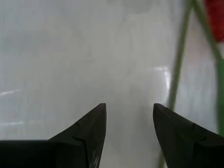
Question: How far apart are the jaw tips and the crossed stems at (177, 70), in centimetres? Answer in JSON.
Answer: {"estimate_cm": 6.3}

